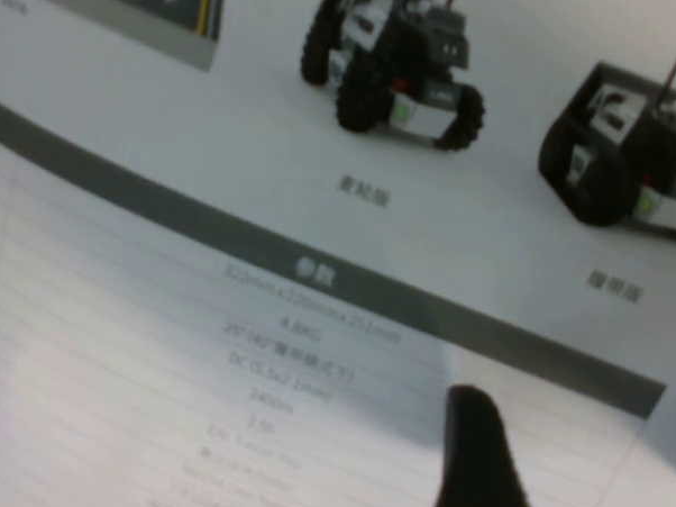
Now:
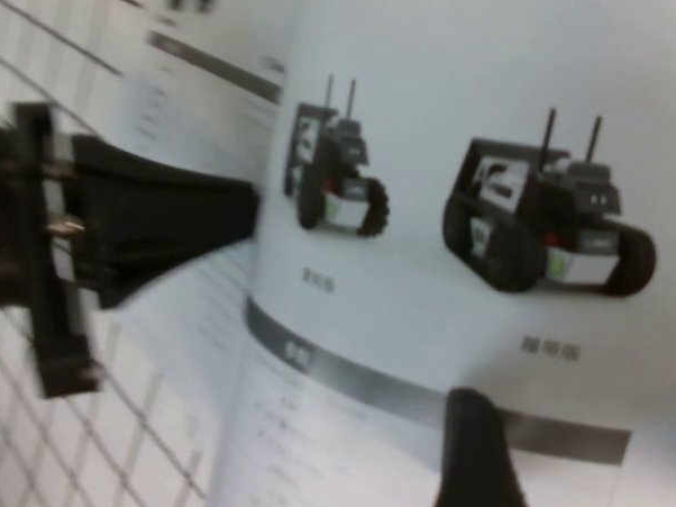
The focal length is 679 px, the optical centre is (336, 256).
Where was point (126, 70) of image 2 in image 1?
out of view
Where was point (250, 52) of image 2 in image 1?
out of view
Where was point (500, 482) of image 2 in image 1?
on the gripper
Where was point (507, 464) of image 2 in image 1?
on the gripper
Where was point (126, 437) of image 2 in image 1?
out of view
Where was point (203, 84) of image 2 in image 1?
out of view
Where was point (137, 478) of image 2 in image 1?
out of view
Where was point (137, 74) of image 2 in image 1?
out of view
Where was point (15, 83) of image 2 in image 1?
out of view
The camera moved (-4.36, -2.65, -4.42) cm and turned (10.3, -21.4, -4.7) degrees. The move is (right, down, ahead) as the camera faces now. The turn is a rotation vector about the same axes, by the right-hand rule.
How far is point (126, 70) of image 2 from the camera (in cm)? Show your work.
In image 1: out of view, so can't triangulate
Estimated depth ≈ 40.3 cm
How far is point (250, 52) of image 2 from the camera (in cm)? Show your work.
In image 1: out of view, so can't triangulate
Estimated depth ≈ 30.6 cm
